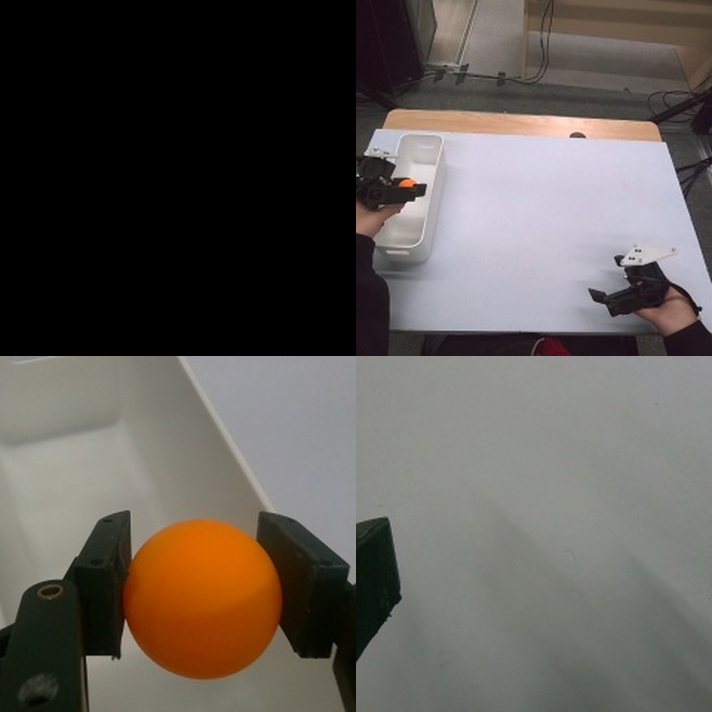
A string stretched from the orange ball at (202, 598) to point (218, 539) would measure 1.8cm.
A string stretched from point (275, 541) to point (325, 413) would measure 23.6cm.
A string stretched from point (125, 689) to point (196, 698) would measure 4.0cm.
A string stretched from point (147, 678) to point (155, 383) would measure 15.8cm.
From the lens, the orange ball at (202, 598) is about 8.0cm away.
